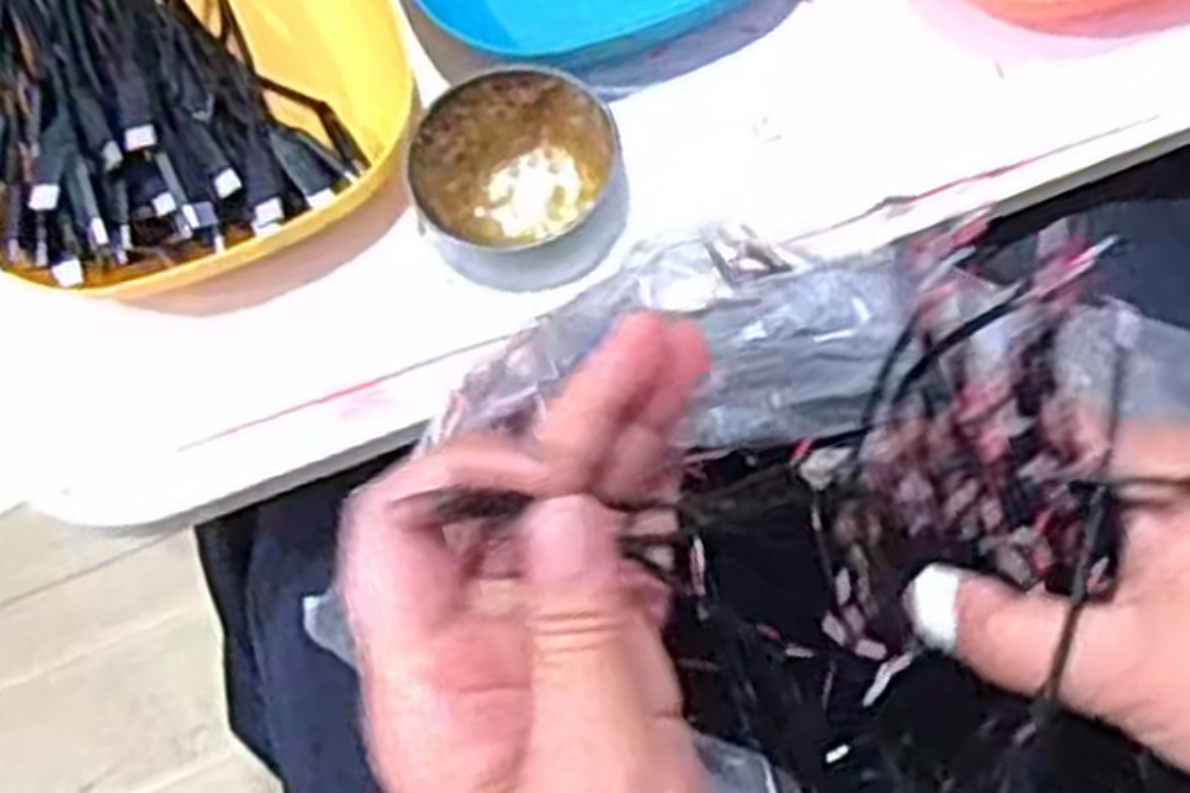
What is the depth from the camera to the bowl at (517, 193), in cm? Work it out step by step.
Edges: (517, 67), (517, 292)
Real size across the line of sight ≈ 6.9 cm
Size in pixels = 292 − 67 = 225 px
Focal length ≈ 1430 px
Depth = focal length × real size ÷ size in pixels = 1430 × 6.9 ÷ 225 = 43.9 cm
